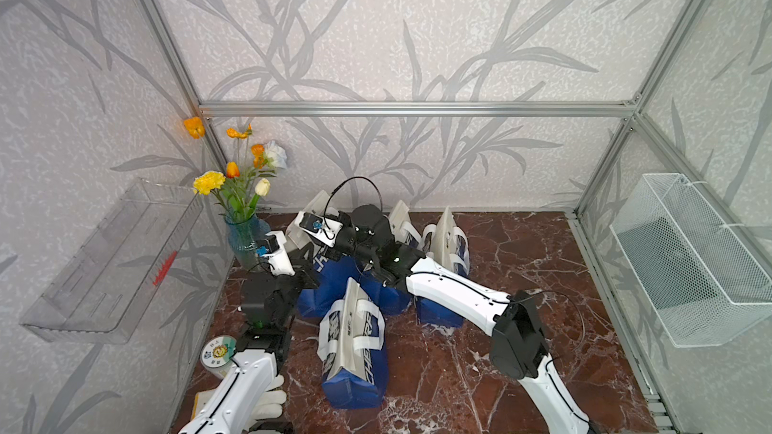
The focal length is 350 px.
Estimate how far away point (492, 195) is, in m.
1.232
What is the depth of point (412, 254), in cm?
66.8
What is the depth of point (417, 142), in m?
1.074
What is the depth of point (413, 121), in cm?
101.7
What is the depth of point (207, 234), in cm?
104.1
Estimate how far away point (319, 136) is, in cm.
105.3
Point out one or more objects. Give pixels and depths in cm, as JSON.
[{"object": "artificial flower bouquet", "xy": [237, 192], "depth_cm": 95.0}, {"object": "red item on shelf", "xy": [169, 260], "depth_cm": 70.1}]
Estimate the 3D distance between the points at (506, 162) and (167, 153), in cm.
95.7
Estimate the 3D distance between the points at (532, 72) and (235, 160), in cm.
89.3
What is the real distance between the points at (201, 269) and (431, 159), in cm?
76.3
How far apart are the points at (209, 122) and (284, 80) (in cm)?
25.6
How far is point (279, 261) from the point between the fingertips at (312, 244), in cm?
11.6
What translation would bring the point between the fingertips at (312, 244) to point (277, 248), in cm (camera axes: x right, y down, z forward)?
-4.3, 0.6, -11.0
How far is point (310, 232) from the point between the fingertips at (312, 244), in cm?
13.1
